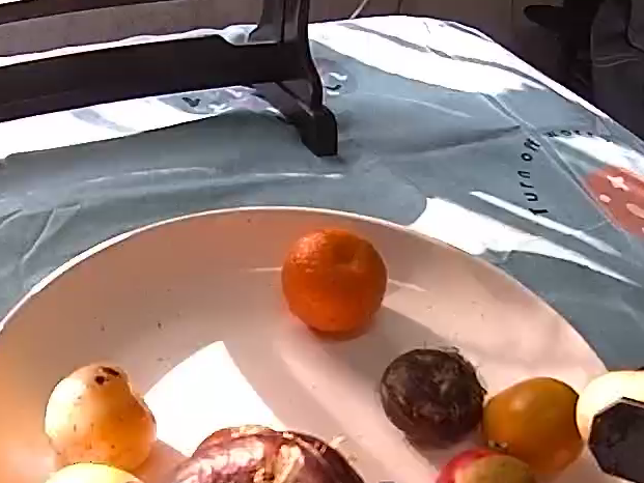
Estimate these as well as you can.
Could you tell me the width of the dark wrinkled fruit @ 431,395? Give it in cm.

4.2 cm

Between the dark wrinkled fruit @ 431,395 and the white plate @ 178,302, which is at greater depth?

the white plate

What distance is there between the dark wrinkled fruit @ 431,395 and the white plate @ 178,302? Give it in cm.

11.8 cm

